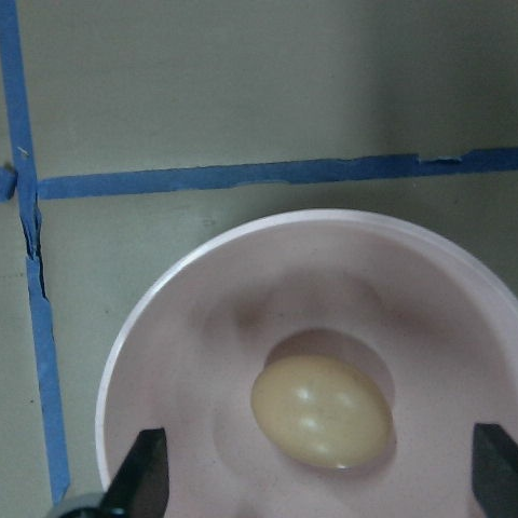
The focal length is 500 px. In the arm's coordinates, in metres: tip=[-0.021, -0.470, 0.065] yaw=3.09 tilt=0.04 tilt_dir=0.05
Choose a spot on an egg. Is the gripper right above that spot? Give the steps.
Egg: at (325, 414)
Spot straight below the gripper: (312, 397)
Gap right in the image ≈ 0.004 m
Gap up in the image ≈ -0.006 m
Image right, in the arm's axes = (cos(yaw), sin(yaw)) = (cos(3.09), sin(3.09)) = (-0.999, 0.052)
Image up, in the arm's axes = (-sin(yaw), cos(yaw)) = (-0.052, -0.999)
Move = gap right × image right + gap up × image up = 0.004 × (-0.999, 0.052) + (-0.006) × (-0.052, -0.999) = (-0.004, 0.006) m
Target = tip + move = (-0.021, -0.470) + (-0.004, 0.006) = (-0.025, -0.464) m
Distance to move = √((-0.004)² + 0.006²) = 0.007 m
Lined up (within 0.02 m)? 0.007 < 0.02, so yes
